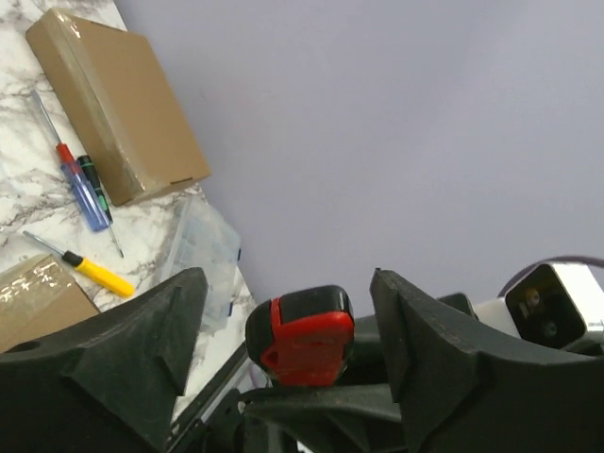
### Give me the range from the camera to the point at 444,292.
68.3 centimetres

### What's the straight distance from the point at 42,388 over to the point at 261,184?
68.8 centimetres

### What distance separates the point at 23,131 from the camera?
45.0 centimetres

